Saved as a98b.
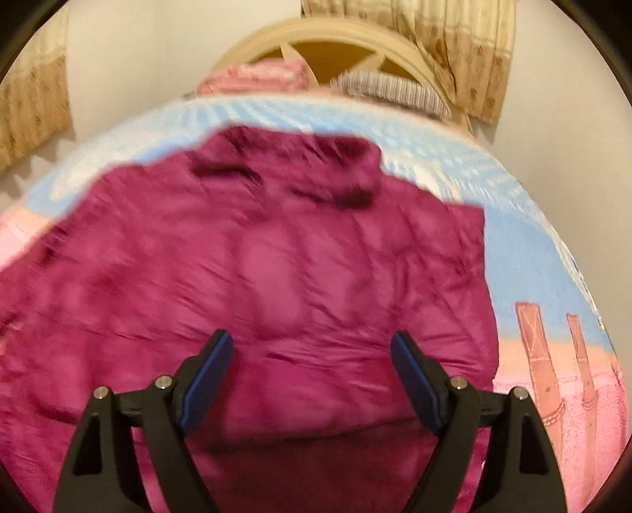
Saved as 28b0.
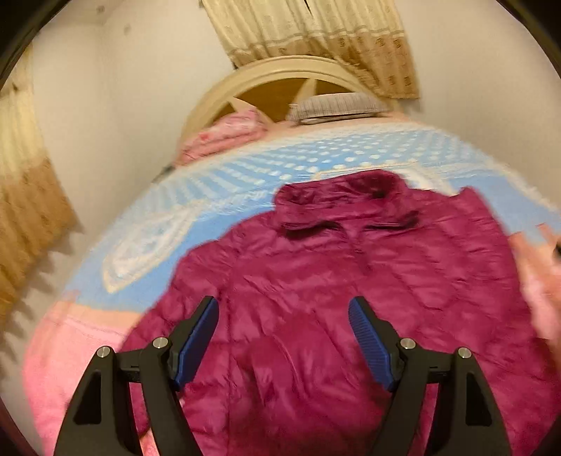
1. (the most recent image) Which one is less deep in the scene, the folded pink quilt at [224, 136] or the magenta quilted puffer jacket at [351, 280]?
the magenta quilted puffer jacket
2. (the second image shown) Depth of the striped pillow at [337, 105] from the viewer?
~1103 millimetres
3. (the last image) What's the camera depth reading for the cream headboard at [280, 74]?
~1227 millimetres
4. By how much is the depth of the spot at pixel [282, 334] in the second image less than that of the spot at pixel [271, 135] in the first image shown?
113 millimetres
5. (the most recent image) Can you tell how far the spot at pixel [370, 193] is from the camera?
~369 millimetres
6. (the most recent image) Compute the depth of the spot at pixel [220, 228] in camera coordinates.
~435 millimetres
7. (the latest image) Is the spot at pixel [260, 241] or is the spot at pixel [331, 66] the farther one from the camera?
the spot at pixel [331, 66]
